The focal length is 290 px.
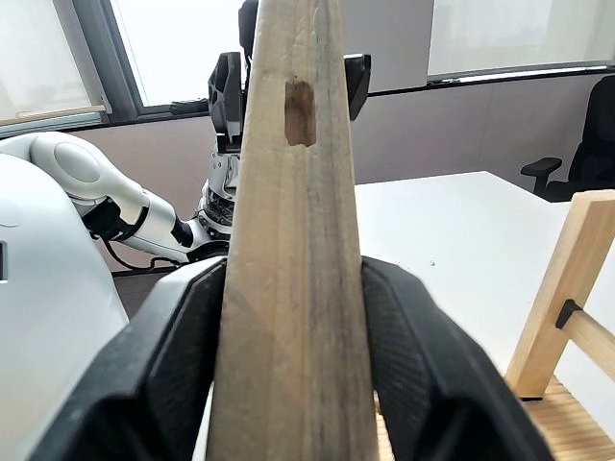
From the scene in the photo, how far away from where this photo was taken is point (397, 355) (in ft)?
0.211

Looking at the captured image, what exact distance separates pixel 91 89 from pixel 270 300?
154.3 cm

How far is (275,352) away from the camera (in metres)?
0.074

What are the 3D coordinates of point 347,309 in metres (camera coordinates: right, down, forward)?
(0.012, 0.017, 0.080)

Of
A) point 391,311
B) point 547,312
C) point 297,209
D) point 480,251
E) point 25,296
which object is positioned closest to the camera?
point 391,311

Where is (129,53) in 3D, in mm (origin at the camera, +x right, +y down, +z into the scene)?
(-693, -780, 1168)

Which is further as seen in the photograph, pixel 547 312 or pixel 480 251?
pixel 480 251

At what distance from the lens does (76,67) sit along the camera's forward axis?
1.158 metres

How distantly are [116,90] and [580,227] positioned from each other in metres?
1.508

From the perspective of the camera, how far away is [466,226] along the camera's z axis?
0.633 metres

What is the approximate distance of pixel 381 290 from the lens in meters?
0.074

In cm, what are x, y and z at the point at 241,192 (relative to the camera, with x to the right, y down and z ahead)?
(-2.0, -1.8, 9.4)

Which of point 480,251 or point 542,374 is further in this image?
point 480,251

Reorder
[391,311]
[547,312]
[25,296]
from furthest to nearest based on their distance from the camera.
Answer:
[547,312] > [25,296] > [391,311]

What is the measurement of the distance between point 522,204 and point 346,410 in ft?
2.651

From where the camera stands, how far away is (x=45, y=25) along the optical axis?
1.077 metres

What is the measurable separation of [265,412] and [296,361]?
1.3 cm

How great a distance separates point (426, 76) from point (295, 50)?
4.376 ft

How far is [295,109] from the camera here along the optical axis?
108 mm

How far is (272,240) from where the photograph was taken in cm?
8.6

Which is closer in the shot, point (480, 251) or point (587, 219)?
point (587, 219)

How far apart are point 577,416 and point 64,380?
438mm

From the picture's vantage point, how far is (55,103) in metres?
1.227
